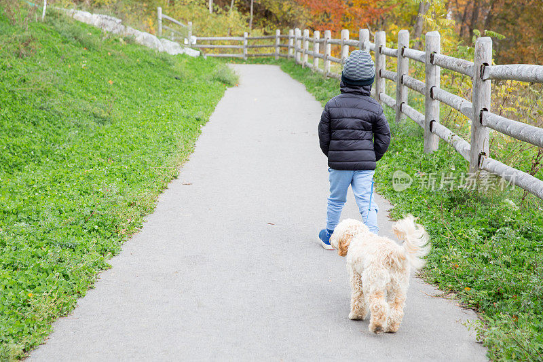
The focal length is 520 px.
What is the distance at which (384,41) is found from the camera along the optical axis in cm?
1208

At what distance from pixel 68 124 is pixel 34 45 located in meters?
4.13

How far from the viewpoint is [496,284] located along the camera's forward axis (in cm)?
443

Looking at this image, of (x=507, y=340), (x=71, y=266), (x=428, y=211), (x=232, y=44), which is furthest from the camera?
(x=232, y=44)

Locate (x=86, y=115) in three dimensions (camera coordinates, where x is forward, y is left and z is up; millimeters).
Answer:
(10727, 3830, 1349)

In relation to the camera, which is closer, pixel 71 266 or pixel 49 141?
pixel 71 266

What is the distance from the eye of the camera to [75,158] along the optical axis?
836 centimetres

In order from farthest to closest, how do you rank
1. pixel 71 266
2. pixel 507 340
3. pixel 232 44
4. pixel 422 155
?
1. pixel 232 44
2. pixel 422 155
3. pixel 71 266
4. pixel 507 340

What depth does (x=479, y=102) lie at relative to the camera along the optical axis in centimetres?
644

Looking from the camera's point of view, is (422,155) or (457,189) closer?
(457,189)

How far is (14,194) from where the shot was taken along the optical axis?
668cm

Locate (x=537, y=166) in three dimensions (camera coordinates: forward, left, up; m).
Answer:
(7.19, -3.70, 0.20)

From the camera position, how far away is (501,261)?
15.7ft

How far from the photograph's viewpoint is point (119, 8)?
829 inches

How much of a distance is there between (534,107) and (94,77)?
399 inches

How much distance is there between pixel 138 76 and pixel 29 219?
10.2m

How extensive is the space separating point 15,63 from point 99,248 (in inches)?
303

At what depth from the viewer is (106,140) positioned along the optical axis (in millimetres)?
9516

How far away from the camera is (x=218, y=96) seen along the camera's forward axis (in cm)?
1591

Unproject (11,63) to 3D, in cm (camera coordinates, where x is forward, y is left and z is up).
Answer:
(1112, 558, 252)

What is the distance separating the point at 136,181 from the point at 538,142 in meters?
5.17

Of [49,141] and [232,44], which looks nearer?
[49,141]

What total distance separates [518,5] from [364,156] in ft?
94.1
